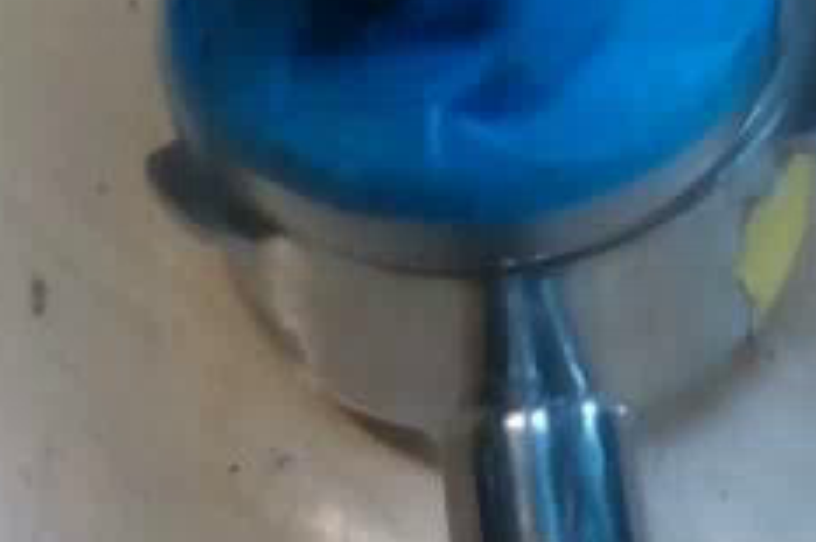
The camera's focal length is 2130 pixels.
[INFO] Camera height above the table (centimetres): 19.3
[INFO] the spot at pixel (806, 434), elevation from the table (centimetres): 0.0
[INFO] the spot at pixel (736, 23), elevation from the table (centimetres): 5.6
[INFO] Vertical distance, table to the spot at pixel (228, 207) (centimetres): 3.7
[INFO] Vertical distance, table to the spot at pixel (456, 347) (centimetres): 2.6
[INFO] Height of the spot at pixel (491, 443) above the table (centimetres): 2.0
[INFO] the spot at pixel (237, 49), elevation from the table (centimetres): 5.3
